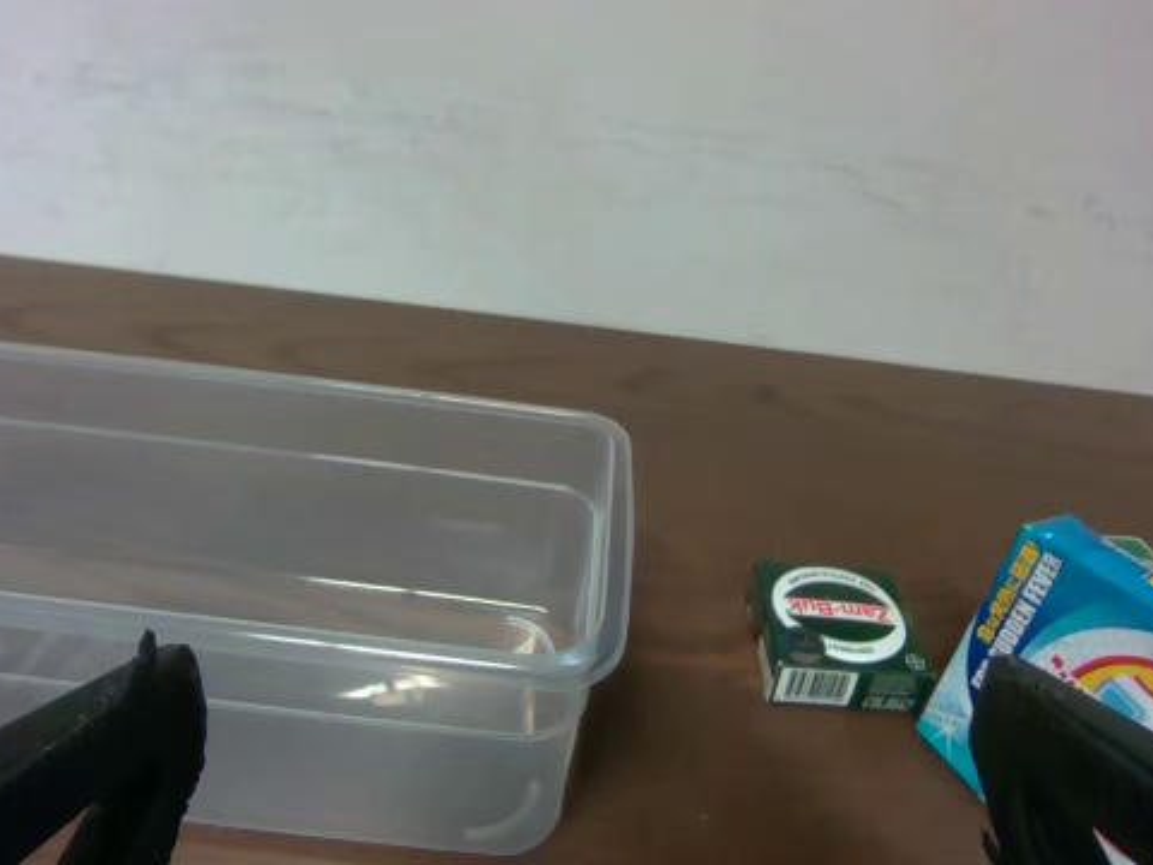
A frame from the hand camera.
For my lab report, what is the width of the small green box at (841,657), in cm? 6.7
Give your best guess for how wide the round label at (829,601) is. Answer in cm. 5.4
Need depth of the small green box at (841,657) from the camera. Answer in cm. 30.6
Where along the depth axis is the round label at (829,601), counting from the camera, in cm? 33.0
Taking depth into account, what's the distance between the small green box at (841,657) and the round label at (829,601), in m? 0.029
